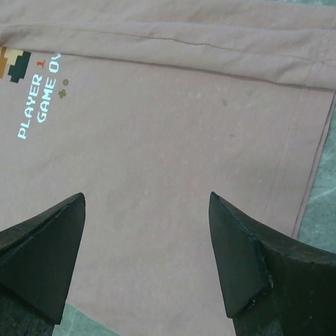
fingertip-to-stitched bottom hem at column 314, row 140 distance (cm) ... 17.1
